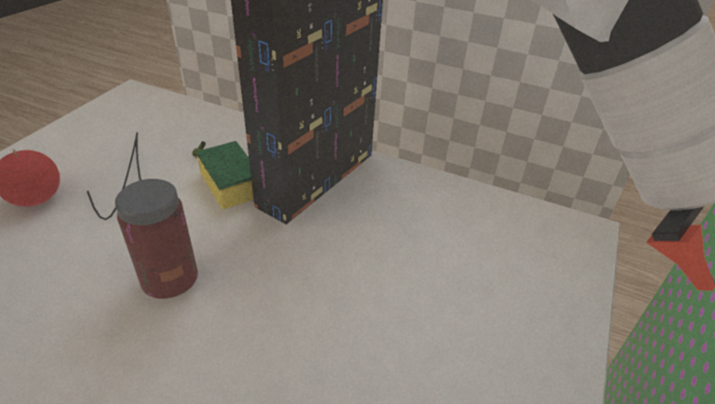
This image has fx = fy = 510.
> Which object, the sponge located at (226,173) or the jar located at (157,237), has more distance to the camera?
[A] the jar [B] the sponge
B
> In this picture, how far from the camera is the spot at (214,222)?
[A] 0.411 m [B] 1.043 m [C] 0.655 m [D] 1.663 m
C
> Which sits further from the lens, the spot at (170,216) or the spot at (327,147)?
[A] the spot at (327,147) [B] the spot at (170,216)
A
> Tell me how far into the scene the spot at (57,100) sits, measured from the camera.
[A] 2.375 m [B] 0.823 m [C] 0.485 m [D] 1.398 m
A
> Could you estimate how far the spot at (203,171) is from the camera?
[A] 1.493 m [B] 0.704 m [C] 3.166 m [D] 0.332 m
B
